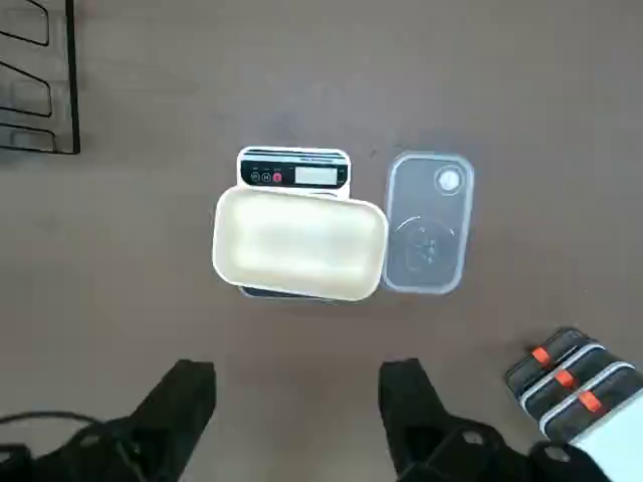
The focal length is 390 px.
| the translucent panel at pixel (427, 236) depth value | 53.5 cm. |
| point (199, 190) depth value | 53.1 cm. |
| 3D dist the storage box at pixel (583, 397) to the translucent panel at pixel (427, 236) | 26.4 cm. |
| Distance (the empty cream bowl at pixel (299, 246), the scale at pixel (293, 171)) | 9.9 cm. |
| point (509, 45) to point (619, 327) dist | 42.2 cm. |
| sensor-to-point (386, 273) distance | 54.7 cm. |
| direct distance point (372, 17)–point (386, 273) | 33.3 cm. |
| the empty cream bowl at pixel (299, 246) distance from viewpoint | 51.1 cm. |
